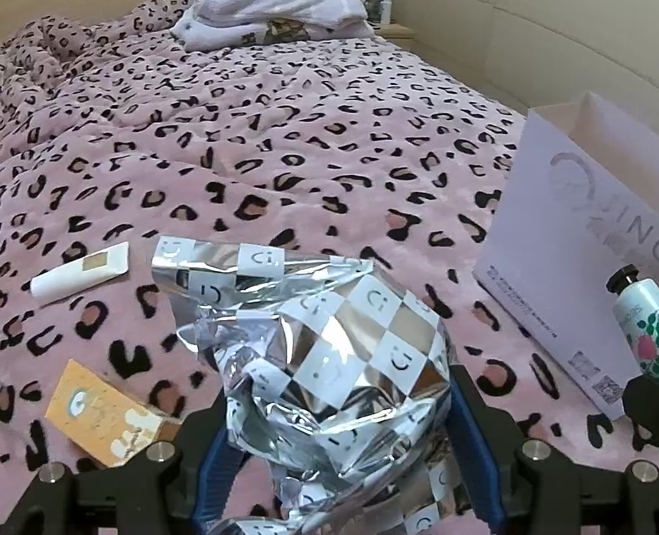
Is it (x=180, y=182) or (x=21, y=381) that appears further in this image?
(x=180, y=182)

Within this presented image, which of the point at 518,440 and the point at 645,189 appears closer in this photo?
the point at 518,440

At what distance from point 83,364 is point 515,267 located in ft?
1.178

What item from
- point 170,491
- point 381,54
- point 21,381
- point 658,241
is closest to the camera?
point 170,491

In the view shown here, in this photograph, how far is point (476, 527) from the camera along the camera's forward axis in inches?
7.79

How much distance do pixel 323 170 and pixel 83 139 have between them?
36.1 centimetres

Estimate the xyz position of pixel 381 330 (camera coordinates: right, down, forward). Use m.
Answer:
(0.013, 0.015, 0.095)

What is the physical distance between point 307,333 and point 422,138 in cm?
46.8

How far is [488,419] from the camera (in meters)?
0.086

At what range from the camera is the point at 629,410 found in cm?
11.8

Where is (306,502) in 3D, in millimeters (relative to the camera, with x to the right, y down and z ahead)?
(-6, 52, 76)

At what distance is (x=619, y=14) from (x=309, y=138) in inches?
39.33

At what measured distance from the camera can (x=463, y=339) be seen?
304 millimetres

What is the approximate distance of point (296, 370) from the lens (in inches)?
3.30

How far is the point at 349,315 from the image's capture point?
9.5 cm

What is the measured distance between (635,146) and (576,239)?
0.118 metres

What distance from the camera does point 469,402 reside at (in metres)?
0.093

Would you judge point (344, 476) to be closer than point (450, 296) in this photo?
Yes

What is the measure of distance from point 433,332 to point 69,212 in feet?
1.467

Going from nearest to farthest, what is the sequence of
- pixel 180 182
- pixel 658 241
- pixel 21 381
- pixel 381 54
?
pixel 658 241, pixel 21 381, pixel 180 182, pixel 381 54

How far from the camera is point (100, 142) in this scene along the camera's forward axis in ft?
1.568

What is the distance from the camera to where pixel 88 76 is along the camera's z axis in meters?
0.704

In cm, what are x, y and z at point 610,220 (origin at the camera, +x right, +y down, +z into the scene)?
(17.3, -3.0, 19.7)
